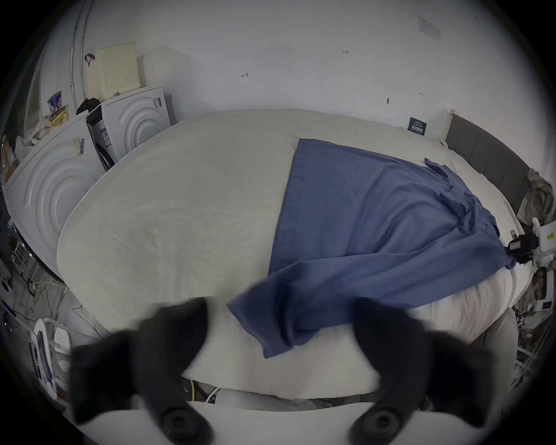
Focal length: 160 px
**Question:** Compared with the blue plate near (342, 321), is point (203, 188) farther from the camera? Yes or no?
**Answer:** I don't see any blue plate in this image.

